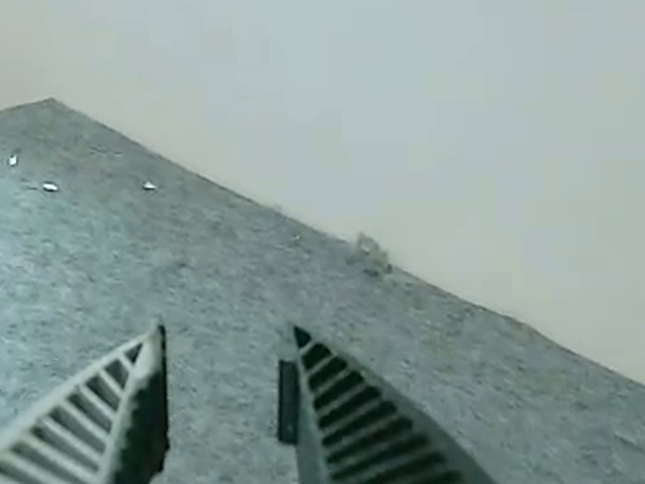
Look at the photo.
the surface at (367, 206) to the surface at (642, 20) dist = 19.2 centimetres.
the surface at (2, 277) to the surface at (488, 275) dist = 28.7 centimetres.
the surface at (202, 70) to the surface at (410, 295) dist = 21.3 centimetres.
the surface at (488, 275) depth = 50.6 centimetres.
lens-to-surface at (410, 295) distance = 49.9 centimetres.
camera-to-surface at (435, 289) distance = 51.4 centimetres.
